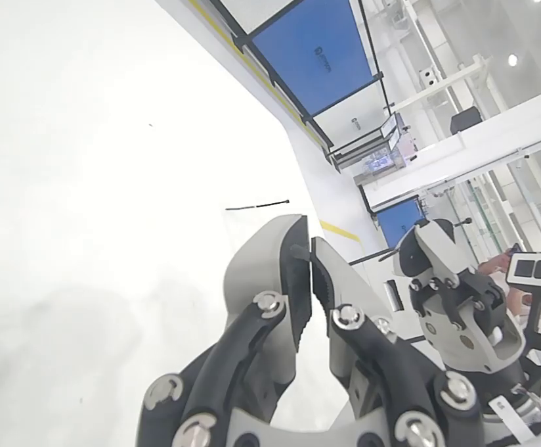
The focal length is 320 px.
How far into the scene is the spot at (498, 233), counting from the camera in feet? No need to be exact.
13

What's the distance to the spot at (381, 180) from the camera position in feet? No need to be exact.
13

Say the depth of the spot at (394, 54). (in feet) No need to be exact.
13

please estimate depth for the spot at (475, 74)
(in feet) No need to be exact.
12

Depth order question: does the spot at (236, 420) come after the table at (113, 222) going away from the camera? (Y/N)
N

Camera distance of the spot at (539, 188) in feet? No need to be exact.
11

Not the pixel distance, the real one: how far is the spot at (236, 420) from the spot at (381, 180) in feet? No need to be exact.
14

